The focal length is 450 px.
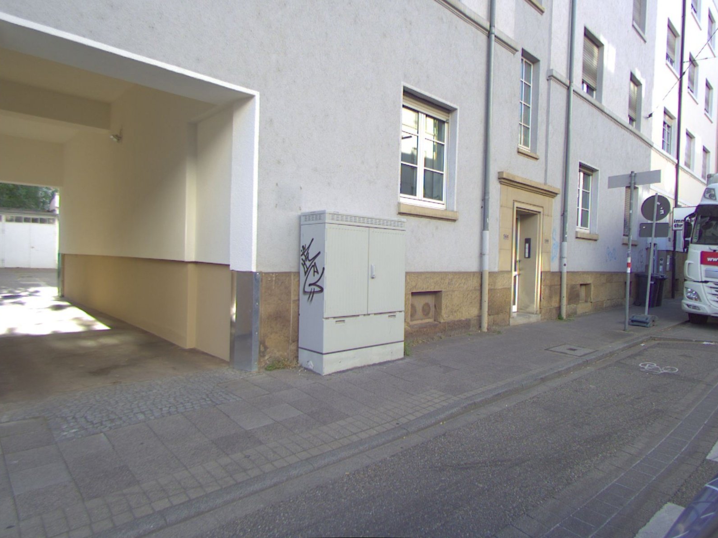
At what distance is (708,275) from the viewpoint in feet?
34.5

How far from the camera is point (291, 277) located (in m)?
5.41

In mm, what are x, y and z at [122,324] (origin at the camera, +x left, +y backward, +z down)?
(4170, -7909, 947)

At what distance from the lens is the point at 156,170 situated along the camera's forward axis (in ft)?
23.1

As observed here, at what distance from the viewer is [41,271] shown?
21.4 meters

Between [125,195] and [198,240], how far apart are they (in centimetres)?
306

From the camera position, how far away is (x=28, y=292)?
44.4ft

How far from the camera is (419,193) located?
735cm

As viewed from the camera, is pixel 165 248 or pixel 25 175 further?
pixel 25 175

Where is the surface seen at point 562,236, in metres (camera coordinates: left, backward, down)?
(-4.91, -10.68, -0.77)

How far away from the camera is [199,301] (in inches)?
250

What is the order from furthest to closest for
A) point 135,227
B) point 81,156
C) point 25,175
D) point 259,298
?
point 25,175, point 81,156, point 135,227, point 259,298

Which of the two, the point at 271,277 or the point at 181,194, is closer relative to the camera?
the point at 271,277

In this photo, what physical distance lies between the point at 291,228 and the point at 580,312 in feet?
29.7

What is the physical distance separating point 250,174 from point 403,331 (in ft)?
10.7

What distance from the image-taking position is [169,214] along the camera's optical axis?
666 centimetres

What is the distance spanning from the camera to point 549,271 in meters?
10.2

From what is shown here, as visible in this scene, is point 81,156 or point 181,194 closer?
point 181,194

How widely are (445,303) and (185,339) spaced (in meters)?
4.14

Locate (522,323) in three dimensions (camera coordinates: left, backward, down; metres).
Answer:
(-3.38, -9.18, 1.09)

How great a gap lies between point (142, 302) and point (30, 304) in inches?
193

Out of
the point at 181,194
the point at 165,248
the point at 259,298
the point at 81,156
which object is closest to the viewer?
the point at 259,298

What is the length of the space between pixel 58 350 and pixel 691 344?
10.3m
